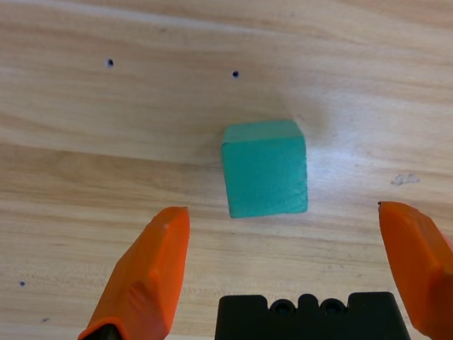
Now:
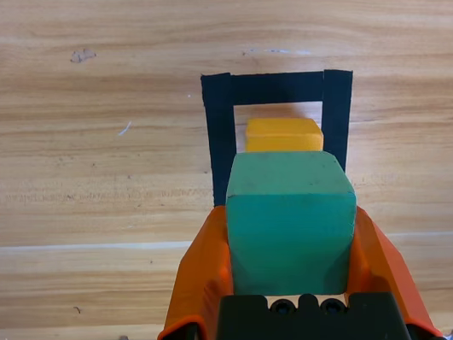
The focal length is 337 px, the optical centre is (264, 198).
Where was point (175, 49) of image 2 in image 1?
out of view
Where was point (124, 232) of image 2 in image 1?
hidden
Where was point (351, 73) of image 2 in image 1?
out of view
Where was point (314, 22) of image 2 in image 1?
out of view
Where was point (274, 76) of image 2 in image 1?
out of view
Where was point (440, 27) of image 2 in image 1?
out of view
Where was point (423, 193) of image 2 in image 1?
out of view
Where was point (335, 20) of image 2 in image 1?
out of view
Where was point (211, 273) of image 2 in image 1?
on the gripper
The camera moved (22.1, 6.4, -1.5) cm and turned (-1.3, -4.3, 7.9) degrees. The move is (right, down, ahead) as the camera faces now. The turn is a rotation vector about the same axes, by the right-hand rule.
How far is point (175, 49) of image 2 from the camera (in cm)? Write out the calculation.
Same point in image 1: out of view, so can't triangulate
Estimated depth ≈ 21.8 cm
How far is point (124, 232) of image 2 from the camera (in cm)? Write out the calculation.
Same point in image 1: hidden, so can't triangulate
Estimated depth ≈ 27.6 cm
